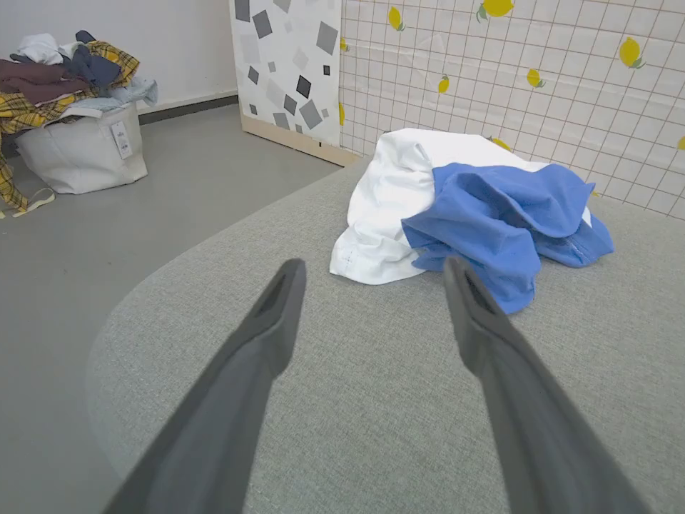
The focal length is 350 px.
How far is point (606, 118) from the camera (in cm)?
81.9
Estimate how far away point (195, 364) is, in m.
0.24
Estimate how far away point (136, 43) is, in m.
1.49
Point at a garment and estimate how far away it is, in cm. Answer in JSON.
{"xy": [499, 227], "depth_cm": 25.9}
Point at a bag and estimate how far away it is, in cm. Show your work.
Location: (84, 154)
Edge pixels: (75, 122), (93, 191)
Size in the image = sqrt((93 - 75)^2 + (191 - 122)^2) = 71 px
Real size: about 21.7 cm
Distance from the camera = focal length * real size / size in the image = 350 * 21.7 / 71 = 107.0 cm
